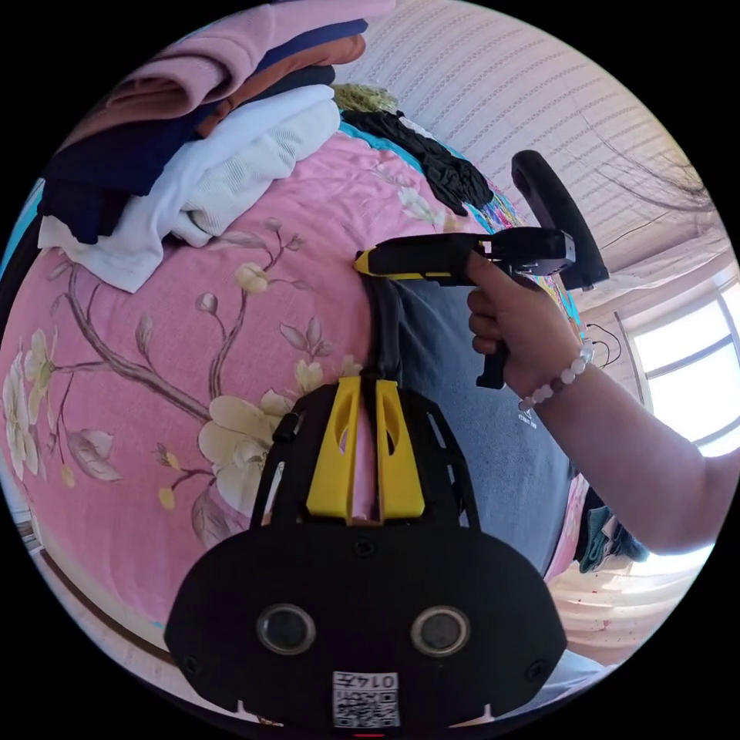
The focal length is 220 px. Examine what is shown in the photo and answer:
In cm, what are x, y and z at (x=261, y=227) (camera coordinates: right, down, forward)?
(-10.6, -14.2, 16.0)

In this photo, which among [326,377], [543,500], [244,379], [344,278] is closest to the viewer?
[244,379]

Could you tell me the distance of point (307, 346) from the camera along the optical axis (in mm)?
154

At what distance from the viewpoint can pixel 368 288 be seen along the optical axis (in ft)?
0.662

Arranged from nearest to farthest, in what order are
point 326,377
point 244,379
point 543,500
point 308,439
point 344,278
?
1. point 308,439
2. point 244,379
3. point 326,377
4. point 344,278
5. point 543,500

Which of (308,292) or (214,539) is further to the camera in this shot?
(308,292)

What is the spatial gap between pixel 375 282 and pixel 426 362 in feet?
0.312

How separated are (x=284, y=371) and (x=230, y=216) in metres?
0.154

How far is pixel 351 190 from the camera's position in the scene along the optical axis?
0.232 metres

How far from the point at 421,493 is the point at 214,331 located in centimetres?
15.1

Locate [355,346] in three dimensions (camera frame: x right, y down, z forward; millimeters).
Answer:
(-15, -25, 178)

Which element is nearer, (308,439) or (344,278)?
(308,439)

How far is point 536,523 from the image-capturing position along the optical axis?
0.252 m

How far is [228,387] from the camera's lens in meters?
0.119

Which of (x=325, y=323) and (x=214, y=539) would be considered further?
(x=325, y=323)

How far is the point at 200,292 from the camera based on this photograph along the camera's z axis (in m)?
0.120

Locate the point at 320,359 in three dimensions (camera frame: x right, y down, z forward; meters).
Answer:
(-0.040, -0.013, 0.157)

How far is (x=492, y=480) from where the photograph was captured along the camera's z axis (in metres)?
0.220

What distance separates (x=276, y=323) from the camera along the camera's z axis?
0.474 feet

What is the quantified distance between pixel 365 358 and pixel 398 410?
0.090m

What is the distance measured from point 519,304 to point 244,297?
0.191 metres

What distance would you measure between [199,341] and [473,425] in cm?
26.5

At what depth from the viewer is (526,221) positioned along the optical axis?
3.433ft
